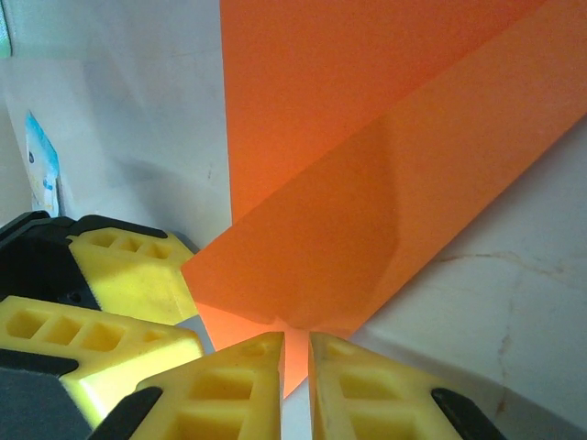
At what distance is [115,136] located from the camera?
21.3cm

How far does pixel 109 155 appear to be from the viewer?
23.0cm

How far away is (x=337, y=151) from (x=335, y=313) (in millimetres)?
45

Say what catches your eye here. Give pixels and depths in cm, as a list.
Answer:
- orange paper (367, 183): 8.2 cm

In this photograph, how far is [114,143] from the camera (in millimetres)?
216

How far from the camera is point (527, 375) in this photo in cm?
7.1

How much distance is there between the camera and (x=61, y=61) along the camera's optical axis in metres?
0.254

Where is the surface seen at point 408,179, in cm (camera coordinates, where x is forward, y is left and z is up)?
(7.4, -2.4, 0.8)

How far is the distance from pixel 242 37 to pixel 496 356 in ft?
0.342

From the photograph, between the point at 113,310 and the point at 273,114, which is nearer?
the point at 273,114

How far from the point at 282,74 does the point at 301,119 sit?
0.014 meters

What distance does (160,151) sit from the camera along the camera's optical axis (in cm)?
17.2

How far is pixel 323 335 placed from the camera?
86 millimetres

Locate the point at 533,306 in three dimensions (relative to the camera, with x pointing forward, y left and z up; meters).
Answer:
(0.067, -0.046, -0.016)

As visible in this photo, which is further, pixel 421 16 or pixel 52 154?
pixel 52 154

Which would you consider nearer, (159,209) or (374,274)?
(374,274)

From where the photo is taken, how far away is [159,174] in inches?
7.05

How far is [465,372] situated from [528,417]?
1.4 cm
